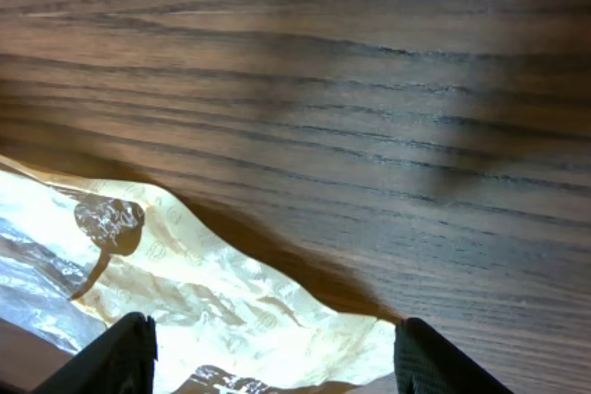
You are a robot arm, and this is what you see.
- how far in front of the tool tip is the bag at 71,251, along the approach
- Roughly 4.4cm.
- Relative to the gripper, is the bag at 71,251 on the left? Write 1 for yes and 0 for no.
- 1
